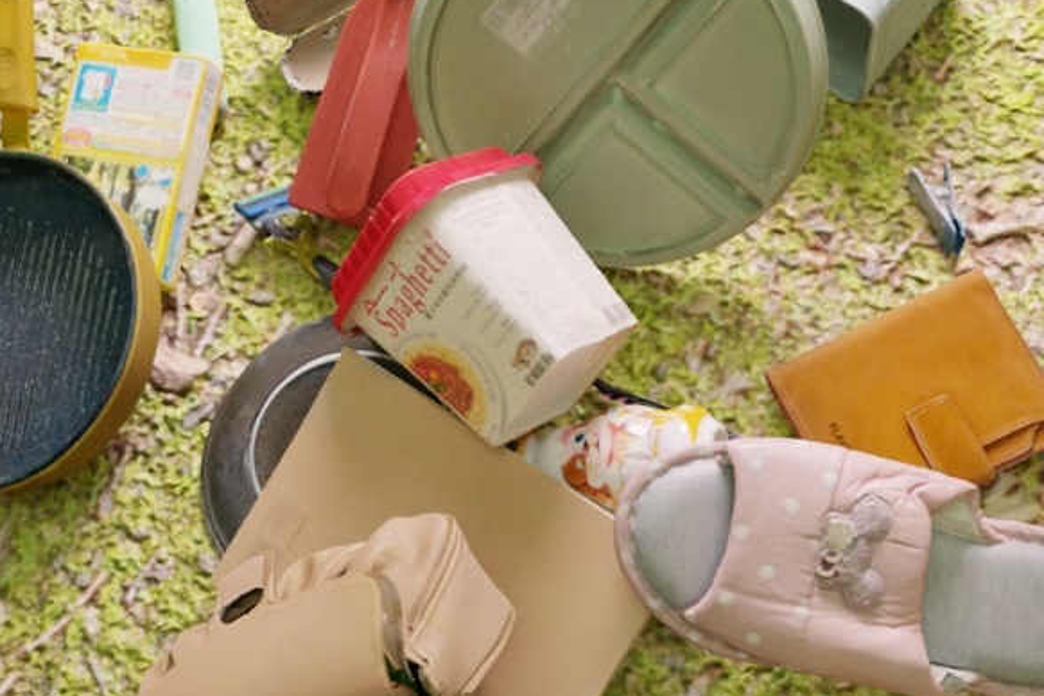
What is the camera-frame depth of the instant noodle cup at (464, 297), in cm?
85.9
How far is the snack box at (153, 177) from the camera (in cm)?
97.6
